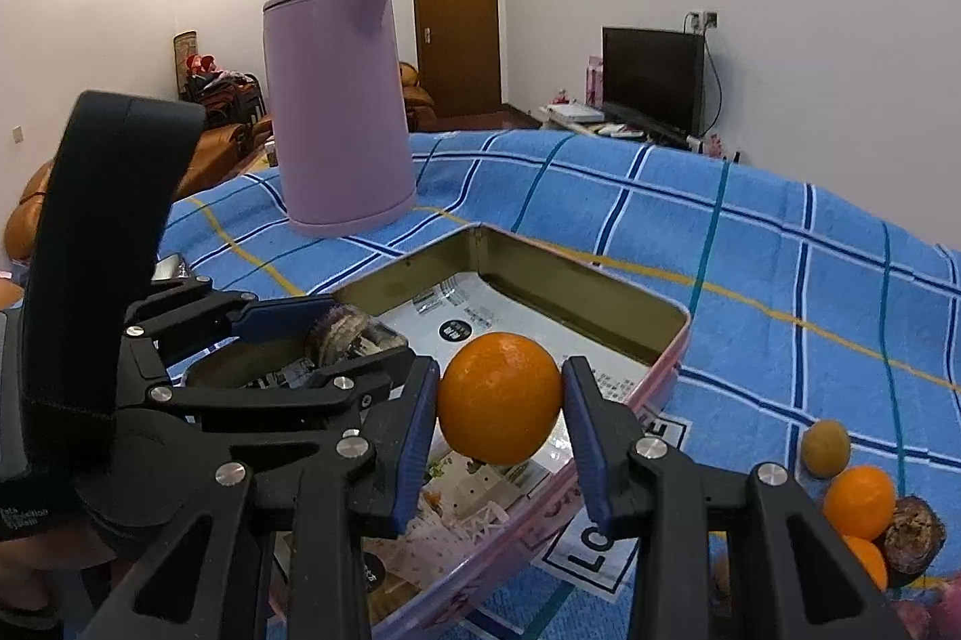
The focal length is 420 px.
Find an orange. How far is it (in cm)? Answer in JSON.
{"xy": [501, 391], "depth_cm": 10.6}
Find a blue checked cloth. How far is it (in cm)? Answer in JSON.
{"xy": [825, 312], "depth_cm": 22.2}
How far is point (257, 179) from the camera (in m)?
0.427
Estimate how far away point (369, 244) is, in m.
0.339
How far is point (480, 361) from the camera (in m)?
0.112
